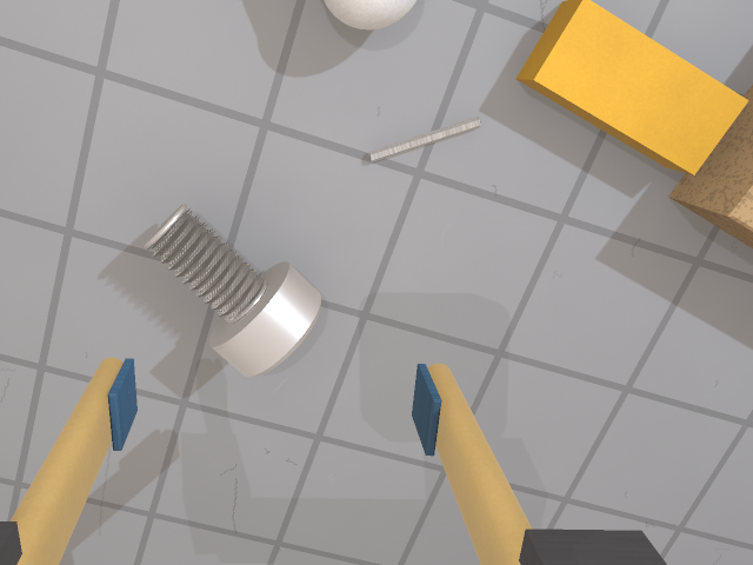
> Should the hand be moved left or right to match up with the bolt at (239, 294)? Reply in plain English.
For alignment with the bolt at (239, 294), the direction of travel is left.
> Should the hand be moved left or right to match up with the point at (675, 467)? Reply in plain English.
For alignment with the point at (675, 467), the direction of travel is right.
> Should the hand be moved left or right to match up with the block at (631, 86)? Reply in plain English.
For alignment with the block at (631, 86), the direction of travel is right.
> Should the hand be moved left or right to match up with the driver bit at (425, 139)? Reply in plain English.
For alignment with the driver bit at (425, 139), the direction of travel is right.
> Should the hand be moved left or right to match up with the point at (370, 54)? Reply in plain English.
For alignment with the point at (370, 54), the direction of travel is right.
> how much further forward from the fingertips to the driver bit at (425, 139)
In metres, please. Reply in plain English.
The forward offset of the driver bit at (425, 139) from the gripper's fingertips along the gripper's pointing direction is 0.085 m.
